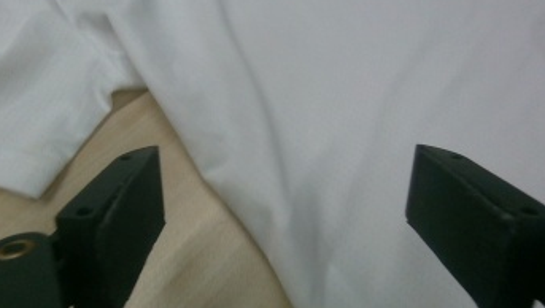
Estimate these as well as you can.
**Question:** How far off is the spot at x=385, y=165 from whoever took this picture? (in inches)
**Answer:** 6.2

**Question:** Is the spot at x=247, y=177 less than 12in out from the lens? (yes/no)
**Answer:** Yes.

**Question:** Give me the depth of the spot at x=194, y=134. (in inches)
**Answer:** 5.8

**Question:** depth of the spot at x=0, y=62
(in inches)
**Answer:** 6.1

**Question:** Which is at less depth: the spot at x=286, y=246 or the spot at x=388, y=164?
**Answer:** spot at x=286, y=246

